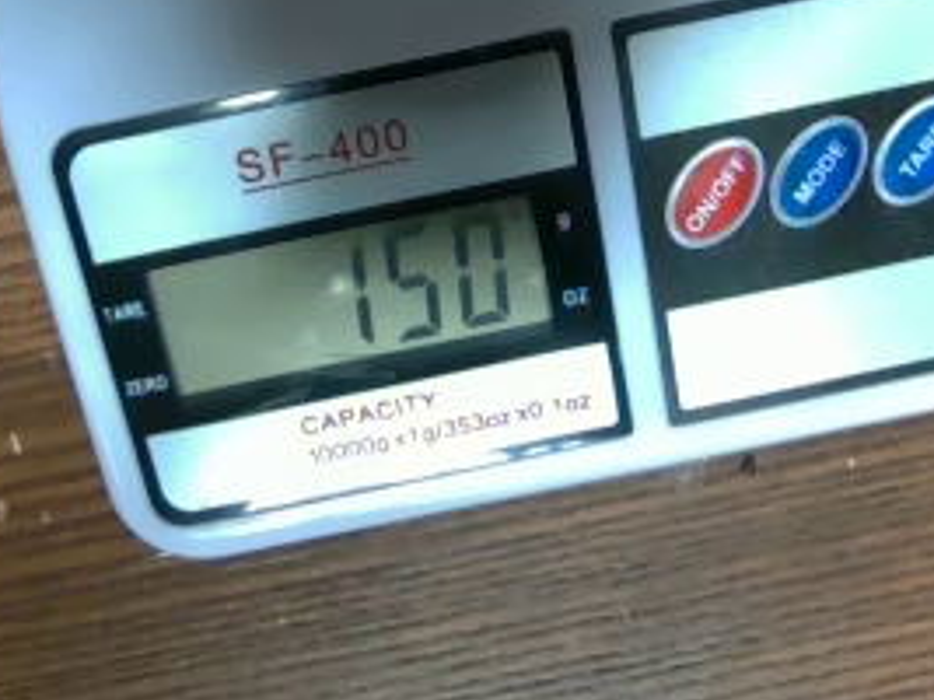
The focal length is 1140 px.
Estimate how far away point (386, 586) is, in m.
0.179
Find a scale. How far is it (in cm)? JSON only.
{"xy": [585, 183], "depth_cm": 15.1}
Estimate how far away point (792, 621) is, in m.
0.183
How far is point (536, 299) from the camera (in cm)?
15.5
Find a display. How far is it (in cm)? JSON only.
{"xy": [386, 288], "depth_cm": 15.4}
